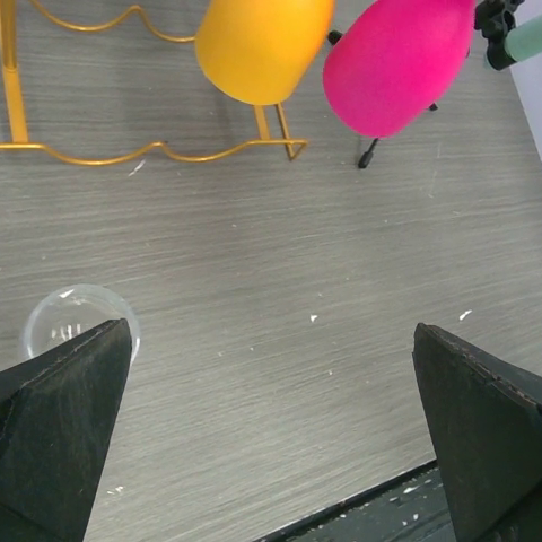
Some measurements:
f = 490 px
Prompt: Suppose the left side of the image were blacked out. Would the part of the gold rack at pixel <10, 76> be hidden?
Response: Yes.

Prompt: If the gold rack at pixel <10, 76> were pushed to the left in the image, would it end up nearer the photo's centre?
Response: No.

